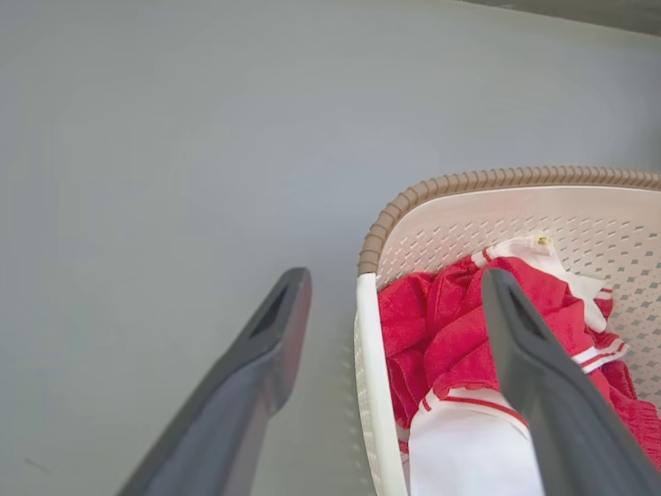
(1) Give me the depth of point [414, 42]. Answer in meters. Use a full sentence.
Solution: Point [414, 42] appears at a camera distance of 0.486 metres.
(2) Looking at this photo, what's the depth of point [513, 107], in meters? Use a full sentence.
Solution: The range from the camera to point [513, 107] is 0.477 metres.
(3) What is the direct line distance between point [513, 107] and point [334, 246], in meters? Use a full sentence.
Solution: Going straight from point [513, 107] to point [334, 246] covers 0.282 metres.
(4) Range to point [118, 293], in meters? Use a full sentence.
Solution: The scene depth at point [118, 293] is 0.326 metres.
(5) Estimate how far from the lens point [393, 345] is. Answer in meters. Use a full sentence.
Solution: From where the picture was taken, point [393, 345] is about 0.297 metres away.
(6) Depth order question: does point [239, 61] come after point [192, 476] going away from the camera?
Solution: Yep.
(7) Estimate the camera's range to point [334, 246]. Answer in meters. Use a full sentence.
Solution: The scene depth at point [334, 246] is 0.370 metres.
(8) Now find how far point [192, 476] is from point [239, 61]. Answer in meters. Use a full sentence.
Solution: Between point [239, 61] and point [192, 476], the distance is 0.427 metres.
